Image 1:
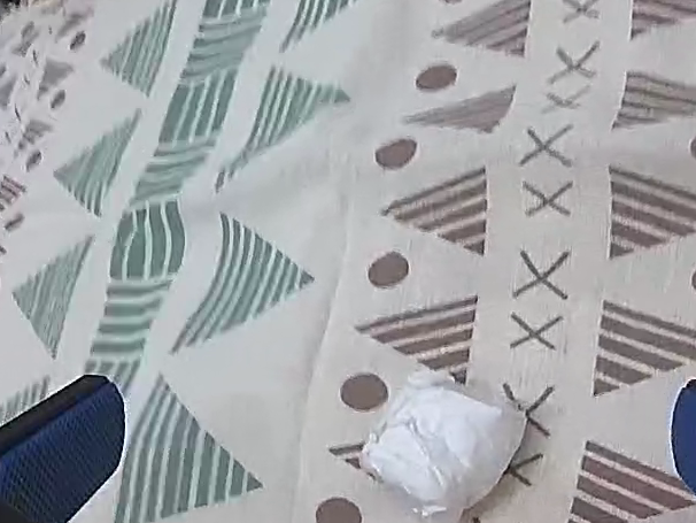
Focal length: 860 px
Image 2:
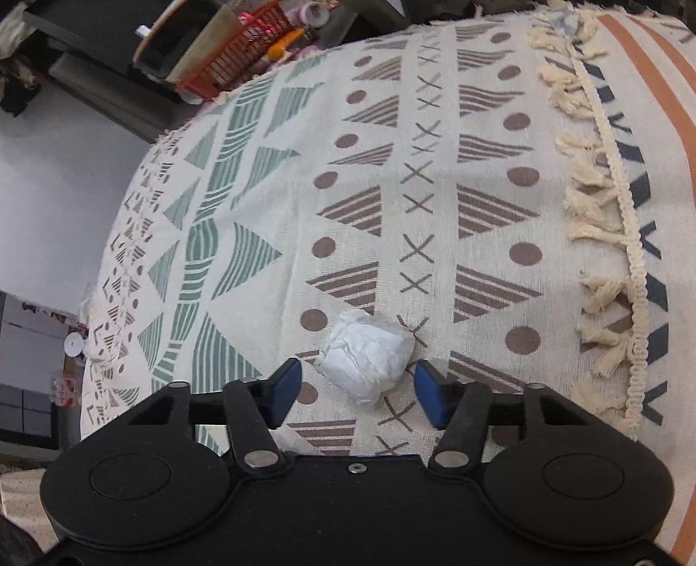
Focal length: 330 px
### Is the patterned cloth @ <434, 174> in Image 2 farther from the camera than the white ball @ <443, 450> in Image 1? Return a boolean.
False

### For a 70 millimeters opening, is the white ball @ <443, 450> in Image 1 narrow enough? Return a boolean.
True

